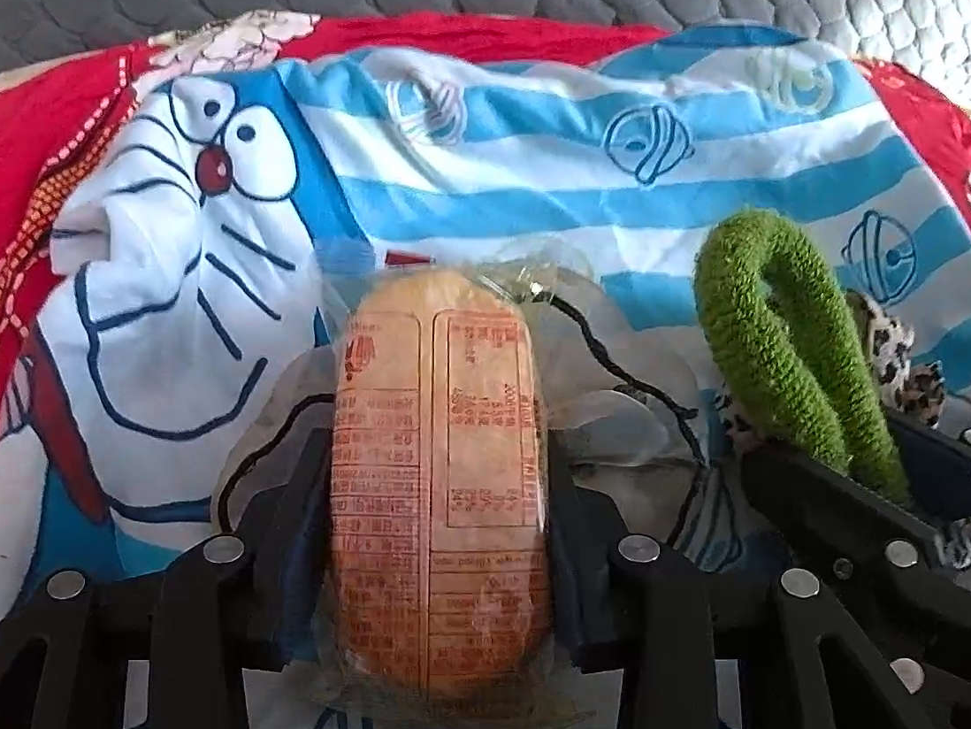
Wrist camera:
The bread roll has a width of 3.7cm.
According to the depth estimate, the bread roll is 9.4cm from the camera.
